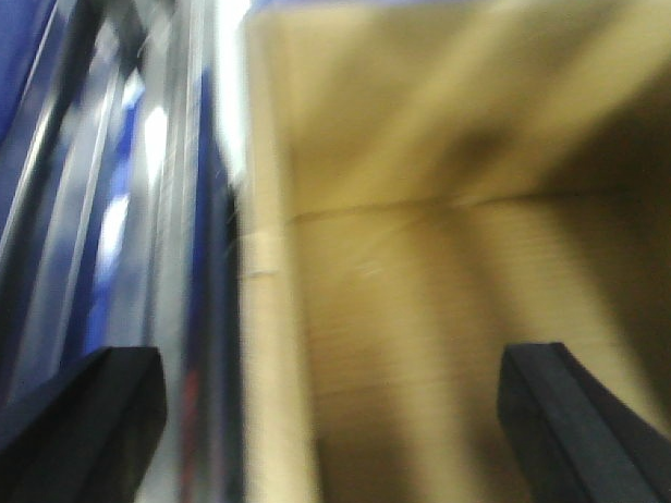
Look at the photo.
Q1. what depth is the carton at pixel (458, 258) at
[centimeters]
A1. I'd estimate 42.7 cm.

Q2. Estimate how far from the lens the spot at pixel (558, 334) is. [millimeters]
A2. Looks like 379 mm.

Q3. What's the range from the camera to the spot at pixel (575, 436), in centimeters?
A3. 8.6 cm.

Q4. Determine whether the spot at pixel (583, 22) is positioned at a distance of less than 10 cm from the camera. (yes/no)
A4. no

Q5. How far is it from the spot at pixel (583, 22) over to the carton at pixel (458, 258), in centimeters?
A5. The distance is about 18.6 cm.

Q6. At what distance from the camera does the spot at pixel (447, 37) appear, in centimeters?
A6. Looks like 31.2 cm.

